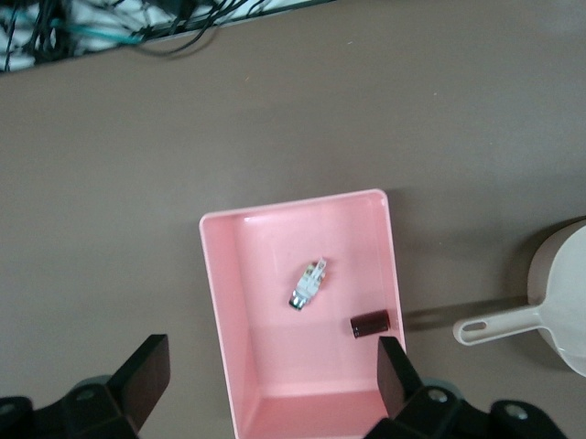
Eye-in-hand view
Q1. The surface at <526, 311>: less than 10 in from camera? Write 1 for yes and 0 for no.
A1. 0

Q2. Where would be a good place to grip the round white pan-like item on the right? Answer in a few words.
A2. By its handle

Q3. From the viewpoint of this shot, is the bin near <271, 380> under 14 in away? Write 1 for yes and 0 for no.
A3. 0

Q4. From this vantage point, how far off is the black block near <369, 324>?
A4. Roughly 20.4 in

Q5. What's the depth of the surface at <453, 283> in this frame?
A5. Roughly 20.6 in

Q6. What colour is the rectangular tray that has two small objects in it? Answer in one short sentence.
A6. The tray is pink.

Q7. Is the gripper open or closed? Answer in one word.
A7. Open

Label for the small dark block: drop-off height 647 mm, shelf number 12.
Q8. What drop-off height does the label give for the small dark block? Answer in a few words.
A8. 647 mm

